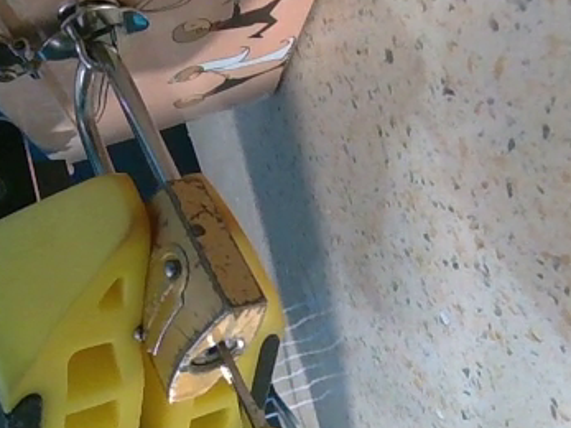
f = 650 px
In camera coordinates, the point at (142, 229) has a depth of 10 cm.
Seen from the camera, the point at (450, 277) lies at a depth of 14 cm.
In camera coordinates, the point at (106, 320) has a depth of 11 cm.
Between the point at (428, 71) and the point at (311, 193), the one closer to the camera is the point at (428, 71).
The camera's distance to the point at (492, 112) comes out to 11 cm.
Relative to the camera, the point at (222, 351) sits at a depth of 11 cm.
